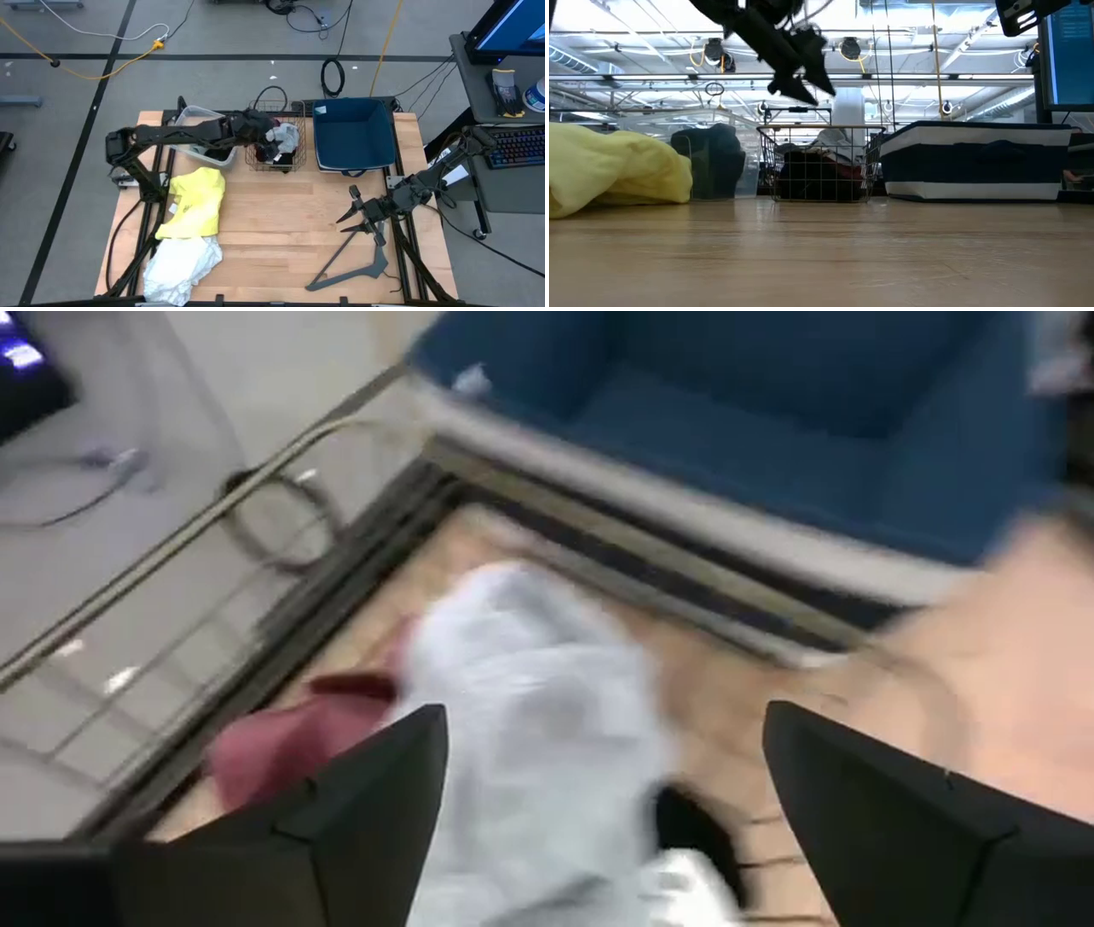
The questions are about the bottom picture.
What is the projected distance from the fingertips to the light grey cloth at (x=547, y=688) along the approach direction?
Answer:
Close to 1.9 in.
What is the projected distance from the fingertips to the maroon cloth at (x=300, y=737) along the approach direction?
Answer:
Close to 2.5 in.
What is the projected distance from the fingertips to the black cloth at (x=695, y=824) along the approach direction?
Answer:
Close to 4.9 in.
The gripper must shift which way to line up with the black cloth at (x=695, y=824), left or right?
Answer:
Confirmed: right.
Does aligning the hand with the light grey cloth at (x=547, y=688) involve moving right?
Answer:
No
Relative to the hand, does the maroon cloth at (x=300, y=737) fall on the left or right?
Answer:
It's left for the maroon cloth at (x=300, y=737).
